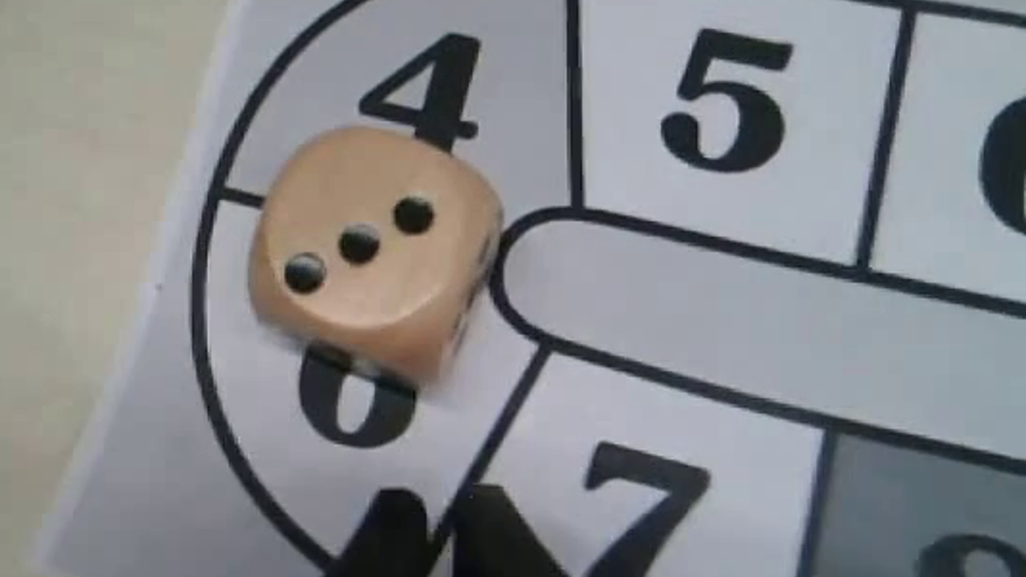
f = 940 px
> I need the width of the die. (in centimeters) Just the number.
3.1
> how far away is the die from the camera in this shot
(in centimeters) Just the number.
12.3
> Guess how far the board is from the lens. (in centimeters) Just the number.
14.6
